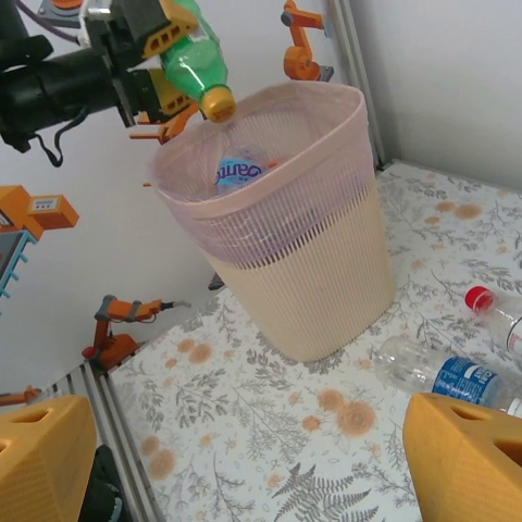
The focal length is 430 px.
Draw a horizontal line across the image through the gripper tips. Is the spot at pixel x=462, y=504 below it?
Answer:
yes
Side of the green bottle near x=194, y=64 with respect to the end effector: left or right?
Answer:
left
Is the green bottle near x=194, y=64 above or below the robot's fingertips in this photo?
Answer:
above
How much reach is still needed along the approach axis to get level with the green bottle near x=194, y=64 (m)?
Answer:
0.361
